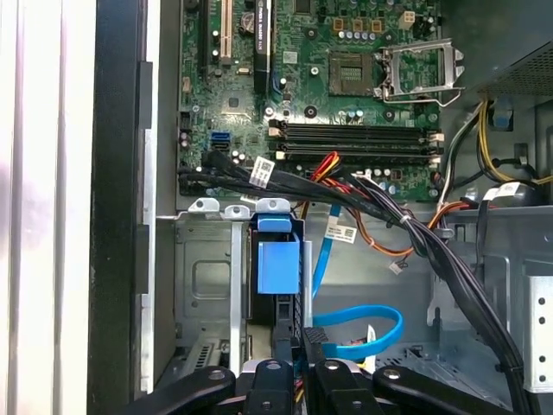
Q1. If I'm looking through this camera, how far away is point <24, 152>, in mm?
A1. about 316 mm

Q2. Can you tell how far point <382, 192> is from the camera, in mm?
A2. about 269 mm

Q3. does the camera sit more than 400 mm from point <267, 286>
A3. no

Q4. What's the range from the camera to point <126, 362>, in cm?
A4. about 15.0 cm

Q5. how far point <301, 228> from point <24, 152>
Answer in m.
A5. about 0.288 m

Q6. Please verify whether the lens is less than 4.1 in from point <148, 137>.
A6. no

